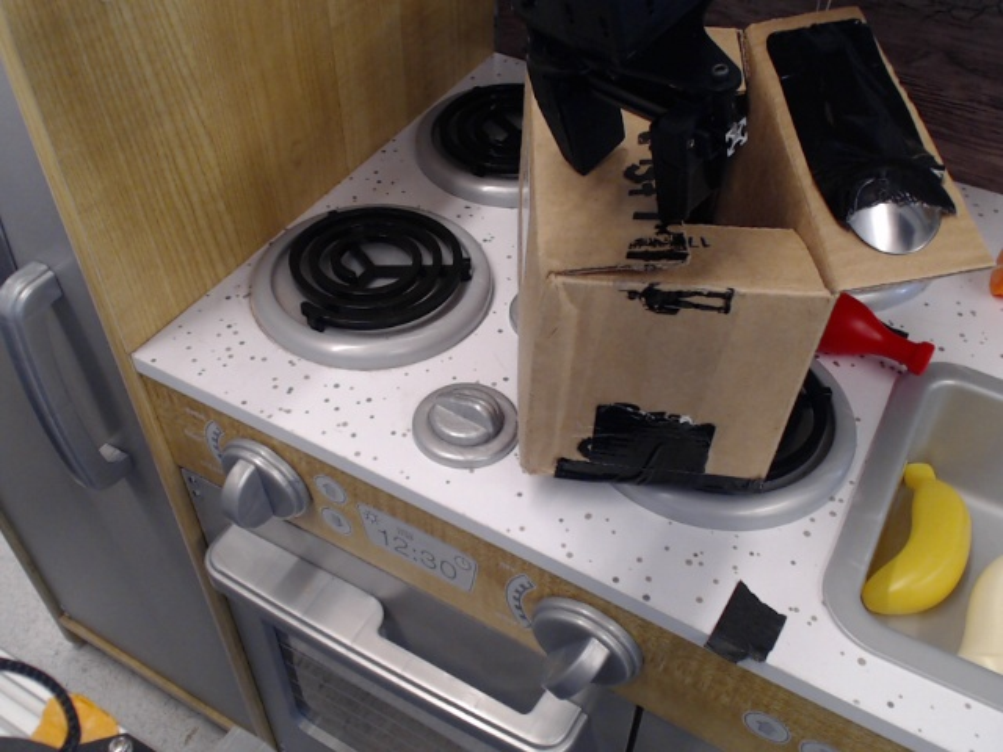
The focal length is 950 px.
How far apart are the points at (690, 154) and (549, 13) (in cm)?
8.0
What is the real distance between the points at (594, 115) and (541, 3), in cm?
4.8
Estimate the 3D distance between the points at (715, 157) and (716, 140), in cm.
3.2
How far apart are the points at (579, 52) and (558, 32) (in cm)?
1.6
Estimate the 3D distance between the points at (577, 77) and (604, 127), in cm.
3.5
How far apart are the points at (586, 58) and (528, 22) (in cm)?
3.6
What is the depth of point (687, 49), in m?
0.32
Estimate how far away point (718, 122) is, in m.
0.32
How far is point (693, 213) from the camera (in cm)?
35.2
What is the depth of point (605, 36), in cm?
31.4
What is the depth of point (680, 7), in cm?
32.2
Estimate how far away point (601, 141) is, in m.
0.39
